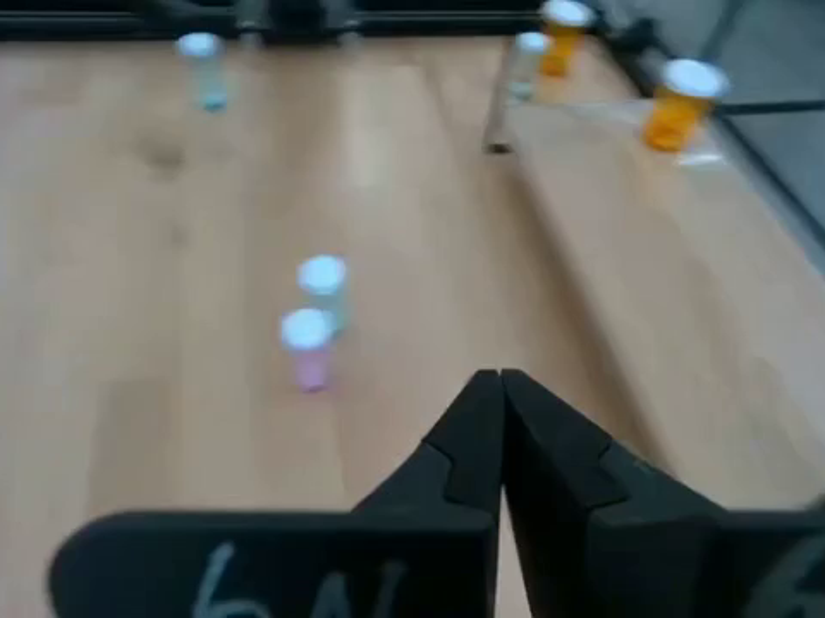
[request] Say the move that gets the fingers lined up with the white round cap at 693,78. (in inches)
[reply] right 7.7 inches; up 2.7 inches
